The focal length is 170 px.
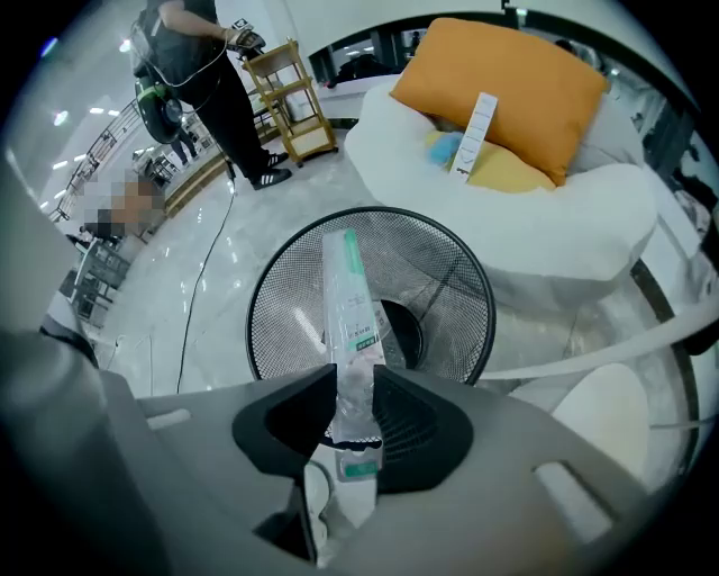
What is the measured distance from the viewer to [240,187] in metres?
1.033

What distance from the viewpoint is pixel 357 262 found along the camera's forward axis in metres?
0.155

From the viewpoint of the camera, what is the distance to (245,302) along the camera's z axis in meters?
0.507

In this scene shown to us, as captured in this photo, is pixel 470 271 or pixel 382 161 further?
pixel 382 161

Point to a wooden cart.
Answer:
[287,66]

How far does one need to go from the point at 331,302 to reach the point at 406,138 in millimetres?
466

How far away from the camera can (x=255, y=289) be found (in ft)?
0.566

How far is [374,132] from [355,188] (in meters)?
0.299

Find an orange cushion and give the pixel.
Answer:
(506, 79)

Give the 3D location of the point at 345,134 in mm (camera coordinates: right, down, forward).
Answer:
(-91, -1165, 1086)

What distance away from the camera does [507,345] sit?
0.988 feet

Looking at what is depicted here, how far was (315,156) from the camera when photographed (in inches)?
37.02

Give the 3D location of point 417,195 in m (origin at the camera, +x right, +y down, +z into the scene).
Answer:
(0.125, -0.182, 0.319)

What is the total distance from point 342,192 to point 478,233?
1.890ft

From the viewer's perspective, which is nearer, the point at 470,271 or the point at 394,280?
the point at 470,271

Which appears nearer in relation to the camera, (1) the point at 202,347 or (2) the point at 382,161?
(2) the point at 382,161

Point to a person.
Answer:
[208,66]

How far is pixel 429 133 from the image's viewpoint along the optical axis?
0.363 meters

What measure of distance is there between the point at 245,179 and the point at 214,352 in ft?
4.300

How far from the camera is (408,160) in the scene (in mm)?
339

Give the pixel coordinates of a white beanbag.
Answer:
(562,214)

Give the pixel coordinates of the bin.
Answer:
(449,281)

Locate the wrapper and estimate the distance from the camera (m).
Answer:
(347,297), 0.140 m
